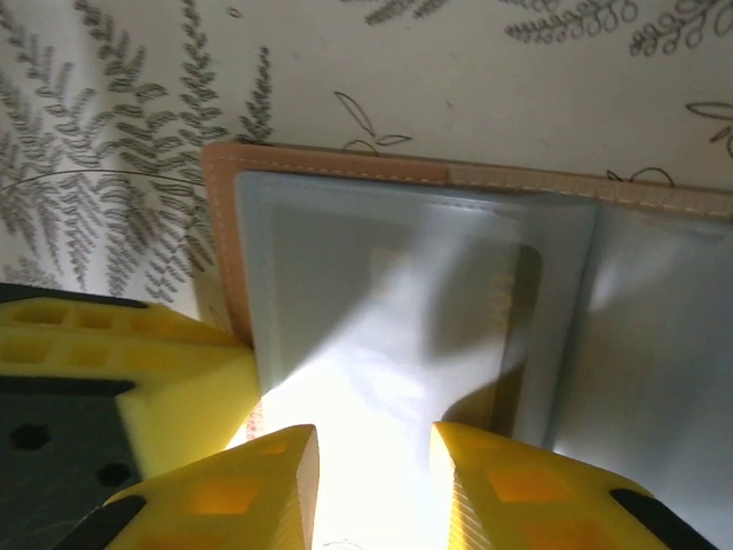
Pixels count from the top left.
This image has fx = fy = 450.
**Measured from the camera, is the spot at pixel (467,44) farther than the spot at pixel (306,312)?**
No.

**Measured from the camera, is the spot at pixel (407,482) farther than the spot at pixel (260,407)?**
No.

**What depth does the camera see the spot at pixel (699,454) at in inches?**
The spot at pixel (699,454) sits about 3.1 inches away.

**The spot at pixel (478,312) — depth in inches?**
3.1 inches, roughly.

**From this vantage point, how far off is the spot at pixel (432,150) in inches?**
That's 3.3 inches.

